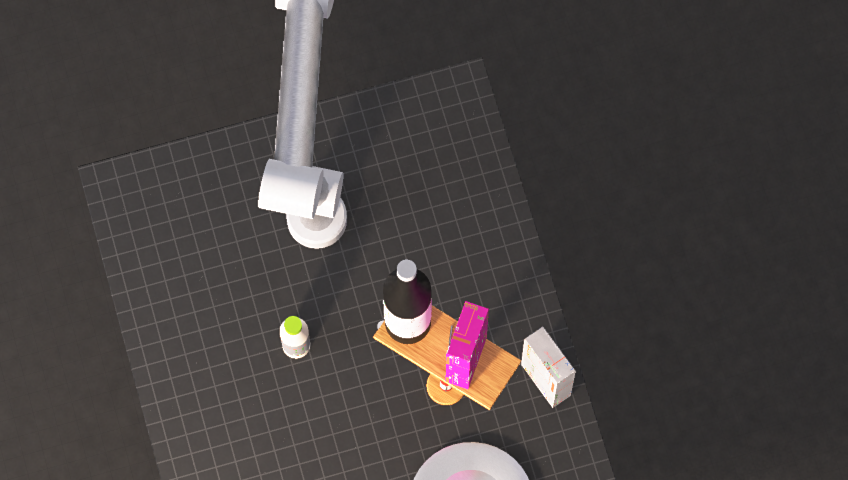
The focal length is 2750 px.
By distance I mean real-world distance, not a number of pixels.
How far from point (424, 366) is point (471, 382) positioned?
0.266 feet

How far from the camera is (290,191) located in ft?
14.108

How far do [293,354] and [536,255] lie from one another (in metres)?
0.459

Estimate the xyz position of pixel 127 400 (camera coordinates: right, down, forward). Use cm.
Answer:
(-59.2, 32.0, 549.8)

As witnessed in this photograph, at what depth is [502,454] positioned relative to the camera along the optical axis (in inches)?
184.28

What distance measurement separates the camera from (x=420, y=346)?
14.751ft

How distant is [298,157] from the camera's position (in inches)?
170.59

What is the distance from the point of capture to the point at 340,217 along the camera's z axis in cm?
478.6

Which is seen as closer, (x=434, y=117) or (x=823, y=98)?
(x=434, y=117)

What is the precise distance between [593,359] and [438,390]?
2.820 ft

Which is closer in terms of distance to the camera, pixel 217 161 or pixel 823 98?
pixel 217 161

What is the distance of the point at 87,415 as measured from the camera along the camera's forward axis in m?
5.489

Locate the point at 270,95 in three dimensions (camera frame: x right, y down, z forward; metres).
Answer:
(-0.317, -0.299, 5.690)

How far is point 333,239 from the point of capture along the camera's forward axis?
478.4 centimetres

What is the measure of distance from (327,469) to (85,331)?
1017 millimetres

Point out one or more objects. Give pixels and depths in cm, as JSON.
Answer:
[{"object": "box", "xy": [466, 345], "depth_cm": 431.3}]

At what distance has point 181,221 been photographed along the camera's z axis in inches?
189.82
